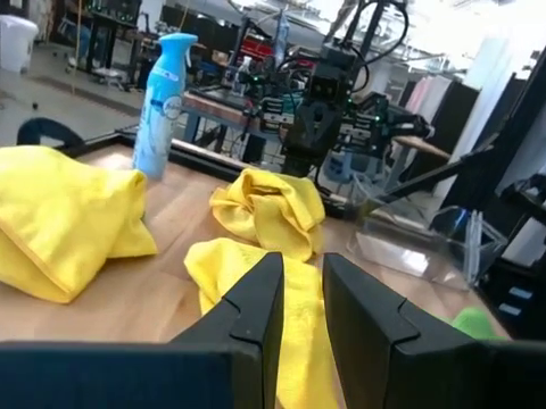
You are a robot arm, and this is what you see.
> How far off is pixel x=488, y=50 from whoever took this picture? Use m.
4.22 metres
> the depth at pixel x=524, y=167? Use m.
3.47 metres
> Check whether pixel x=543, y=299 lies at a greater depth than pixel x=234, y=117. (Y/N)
N
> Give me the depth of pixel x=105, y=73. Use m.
5.16 metres
